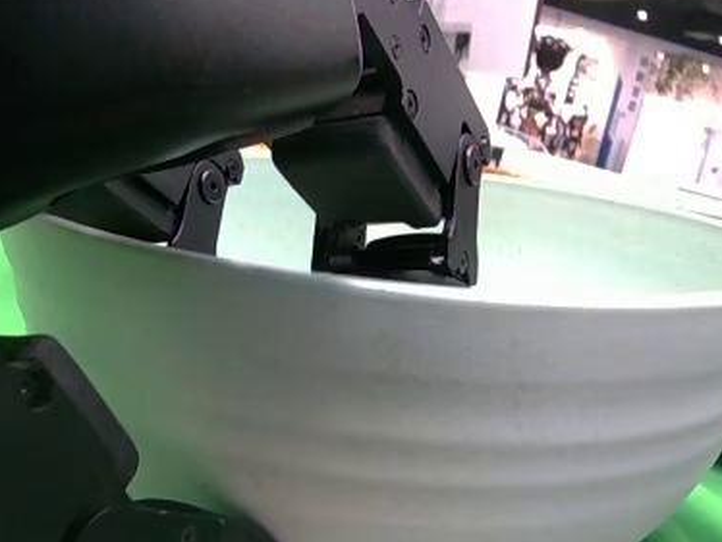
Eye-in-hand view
### Distance, pixel 462,31 to pixel 228,58 (feet)?
5.2 ft.

### Distance, pixel 678,39 to pixel 657,2 (feet)?
1.0 ft.

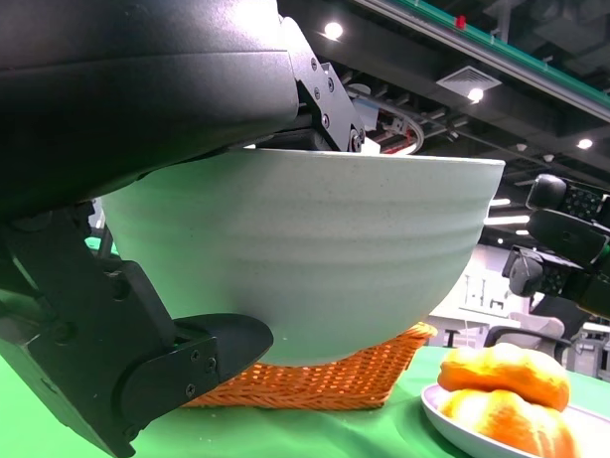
### Distance, pixel 475,363 to pixel 564,137 (feet)?
16.5 ft.

### Distance, pixel 407,79 to pixel 523,156 (feet)?
6.6 ft.

